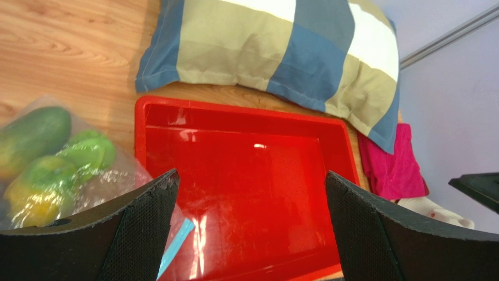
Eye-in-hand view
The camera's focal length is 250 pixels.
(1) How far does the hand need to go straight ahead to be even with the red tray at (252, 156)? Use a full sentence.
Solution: Counting only the direction the gripper points, the red tray at (252, 156) is ahead of the jaw tips by 22 cm.
